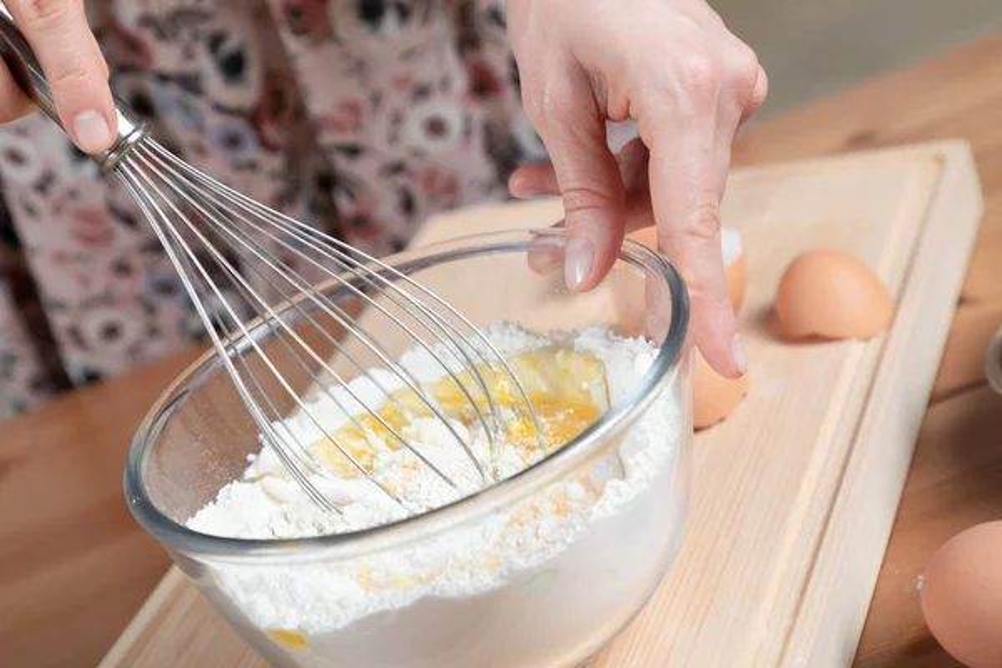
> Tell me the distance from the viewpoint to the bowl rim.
46.1 cm
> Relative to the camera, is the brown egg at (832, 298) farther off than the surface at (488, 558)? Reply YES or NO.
YES
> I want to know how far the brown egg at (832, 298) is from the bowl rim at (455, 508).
24.7 cm
